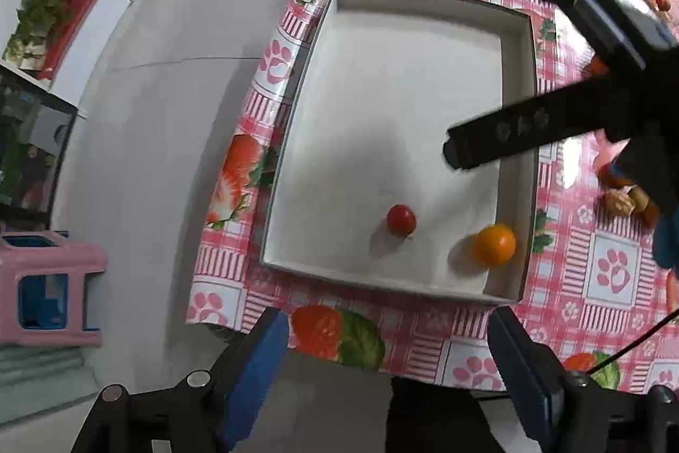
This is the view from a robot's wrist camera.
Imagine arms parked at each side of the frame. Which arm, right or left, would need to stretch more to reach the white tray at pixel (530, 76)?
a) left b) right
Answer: a
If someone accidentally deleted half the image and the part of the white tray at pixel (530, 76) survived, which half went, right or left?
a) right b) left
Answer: b
